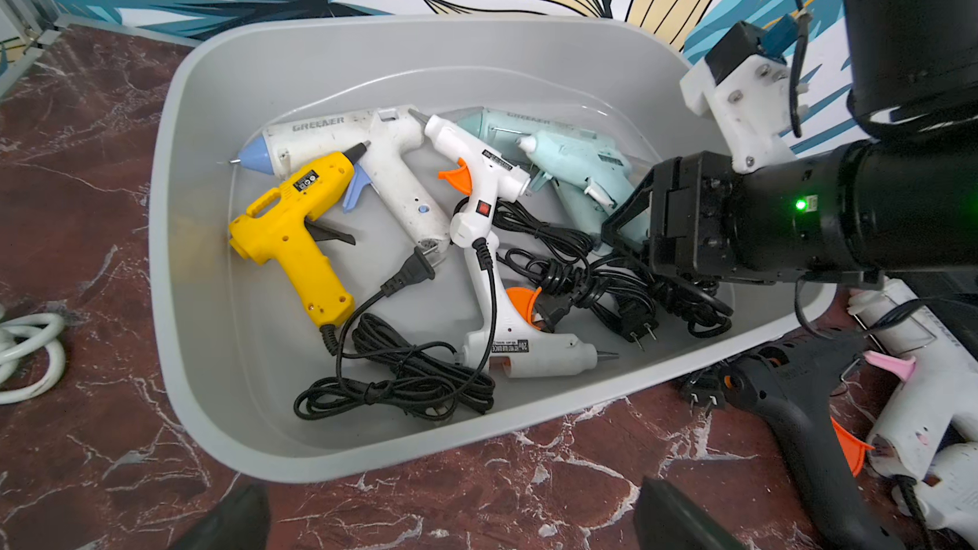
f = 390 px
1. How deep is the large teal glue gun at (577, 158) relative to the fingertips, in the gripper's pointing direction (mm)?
306 millimetres
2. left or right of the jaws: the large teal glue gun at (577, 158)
right
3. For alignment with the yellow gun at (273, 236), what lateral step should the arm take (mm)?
left by 133 millimetres
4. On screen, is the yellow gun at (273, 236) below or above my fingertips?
above
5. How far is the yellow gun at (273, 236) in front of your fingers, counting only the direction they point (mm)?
210 millimetres
